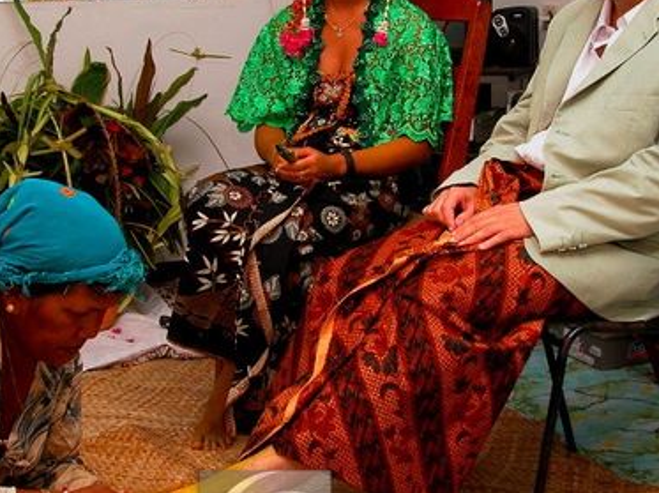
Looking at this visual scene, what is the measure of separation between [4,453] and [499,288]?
0.95m

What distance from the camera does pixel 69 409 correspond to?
7.35ft

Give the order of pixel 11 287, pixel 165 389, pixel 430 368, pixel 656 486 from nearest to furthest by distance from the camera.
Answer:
pixel 11 287
pixel 430 368
pixel 656 486
pixel 165 389

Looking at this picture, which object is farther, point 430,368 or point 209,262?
point 209,262

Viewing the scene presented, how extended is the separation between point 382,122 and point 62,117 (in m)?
1.30

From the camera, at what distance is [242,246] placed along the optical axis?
2.90 meters

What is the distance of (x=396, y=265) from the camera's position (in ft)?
7.85

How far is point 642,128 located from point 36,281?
48.7 inches

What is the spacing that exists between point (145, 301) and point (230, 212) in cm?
129

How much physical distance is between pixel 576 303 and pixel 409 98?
85 cm

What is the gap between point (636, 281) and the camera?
2.40 metres

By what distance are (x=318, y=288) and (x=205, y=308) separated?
0.36m

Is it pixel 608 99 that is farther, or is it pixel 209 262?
pixel 209 262

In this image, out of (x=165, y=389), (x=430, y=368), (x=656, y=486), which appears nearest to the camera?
(x=430, y=368)

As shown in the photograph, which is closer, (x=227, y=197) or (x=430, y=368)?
(x=430, y=368)

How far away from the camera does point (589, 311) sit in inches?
95.0

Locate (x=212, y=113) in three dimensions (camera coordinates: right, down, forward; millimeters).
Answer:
(-427, -485, 4482)

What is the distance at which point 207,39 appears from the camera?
14.5 feet

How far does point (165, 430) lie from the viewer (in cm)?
312

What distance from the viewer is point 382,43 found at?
10.1 ft

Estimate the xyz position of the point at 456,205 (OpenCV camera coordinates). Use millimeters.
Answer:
(274, -88, 2676)

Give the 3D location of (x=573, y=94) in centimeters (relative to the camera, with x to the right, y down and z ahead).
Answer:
(50, -31, 254)

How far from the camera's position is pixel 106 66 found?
13.7 ft
